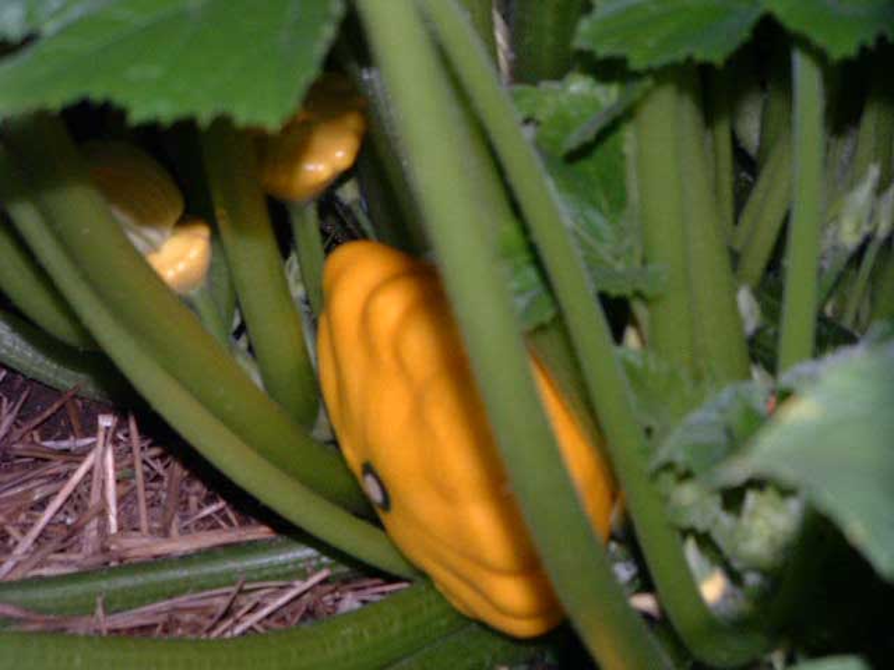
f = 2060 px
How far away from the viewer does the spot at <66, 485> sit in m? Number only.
1.348
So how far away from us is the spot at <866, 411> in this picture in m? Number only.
0.628
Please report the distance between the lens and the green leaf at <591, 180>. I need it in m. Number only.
0.980
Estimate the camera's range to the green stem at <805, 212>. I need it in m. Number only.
0.921
